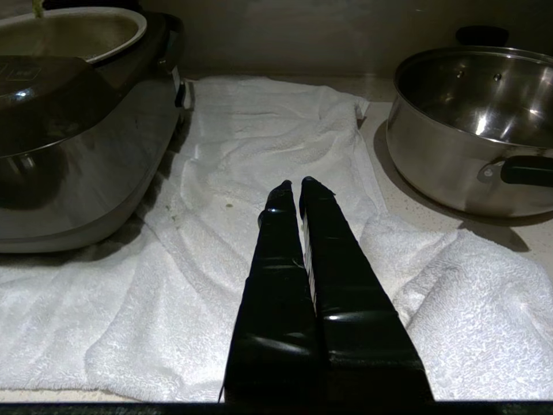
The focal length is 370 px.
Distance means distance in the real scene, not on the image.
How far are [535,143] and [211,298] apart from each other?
1.474ft

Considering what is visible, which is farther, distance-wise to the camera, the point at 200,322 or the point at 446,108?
the point at 446,108

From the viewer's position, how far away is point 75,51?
504 mm

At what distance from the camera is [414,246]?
341 mm

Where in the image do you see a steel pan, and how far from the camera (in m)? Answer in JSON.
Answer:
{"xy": [508, 127], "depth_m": 0.499}

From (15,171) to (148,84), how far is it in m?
0.156

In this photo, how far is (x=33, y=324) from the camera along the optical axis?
33.2 cm

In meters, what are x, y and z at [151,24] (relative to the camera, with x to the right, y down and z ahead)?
(-0.150, -0.218, 0.437)

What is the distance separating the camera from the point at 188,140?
52.3 cm

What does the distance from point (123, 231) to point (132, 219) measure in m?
0.017

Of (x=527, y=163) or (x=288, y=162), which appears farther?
(x=288, y=162)

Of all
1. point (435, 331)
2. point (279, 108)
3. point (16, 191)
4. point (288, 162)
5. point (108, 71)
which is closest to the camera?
point (435, 331)

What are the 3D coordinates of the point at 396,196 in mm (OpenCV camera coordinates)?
(148, -14, 461)

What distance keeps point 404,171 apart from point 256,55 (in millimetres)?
348

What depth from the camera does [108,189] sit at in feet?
1.103

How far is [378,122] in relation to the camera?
0.565 meters

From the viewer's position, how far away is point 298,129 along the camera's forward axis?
21.28 inches

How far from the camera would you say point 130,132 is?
34.8 cm
